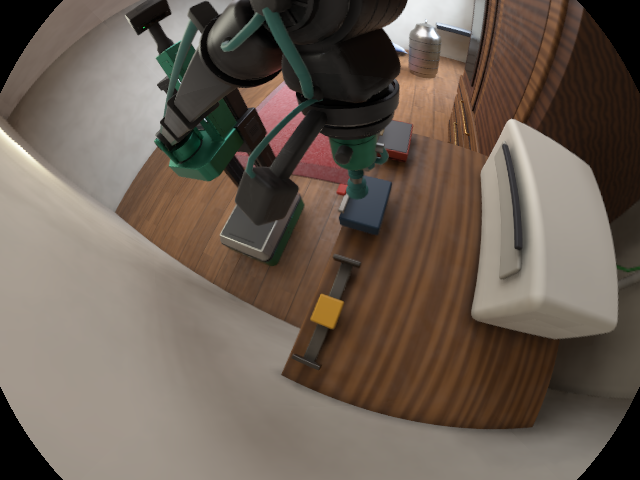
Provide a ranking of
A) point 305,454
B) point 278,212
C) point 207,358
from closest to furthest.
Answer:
point 278,212 < point 305,454 < point 207,358

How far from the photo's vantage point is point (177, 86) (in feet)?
1.61

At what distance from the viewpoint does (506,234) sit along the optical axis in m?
0.27

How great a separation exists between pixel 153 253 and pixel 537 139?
1.95 m

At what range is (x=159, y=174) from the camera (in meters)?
2.48

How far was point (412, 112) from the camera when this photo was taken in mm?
1956

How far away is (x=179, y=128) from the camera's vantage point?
0.36 metres

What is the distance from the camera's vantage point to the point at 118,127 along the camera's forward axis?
205.0 centimetres

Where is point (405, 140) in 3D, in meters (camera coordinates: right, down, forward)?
(0.237, -0.276, 0.510)

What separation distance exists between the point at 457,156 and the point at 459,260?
0.33m

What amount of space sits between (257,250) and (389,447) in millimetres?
1264

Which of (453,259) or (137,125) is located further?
(137,125)

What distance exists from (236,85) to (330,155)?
1.83 metres

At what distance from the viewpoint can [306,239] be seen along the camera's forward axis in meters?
1.57

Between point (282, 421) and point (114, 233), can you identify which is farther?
point (114, 233)

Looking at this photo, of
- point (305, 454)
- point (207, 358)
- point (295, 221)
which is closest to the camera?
point (305, 454)

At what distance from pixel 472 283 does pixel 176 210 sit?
8.577 ft

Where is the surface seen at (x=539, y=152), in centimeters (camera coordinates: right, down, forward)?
(43.7, -17.4, 23.1)

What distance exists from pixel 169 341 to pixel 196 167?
0.69 m

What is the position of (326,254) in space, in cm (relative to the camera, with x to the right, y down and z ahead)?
(4.6, 10.2, 149.3)

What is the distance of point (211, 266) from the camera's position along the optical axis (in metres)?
1.64

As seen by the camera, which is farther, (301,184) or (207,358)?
(301,184)

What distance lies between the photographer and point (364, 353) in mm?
374
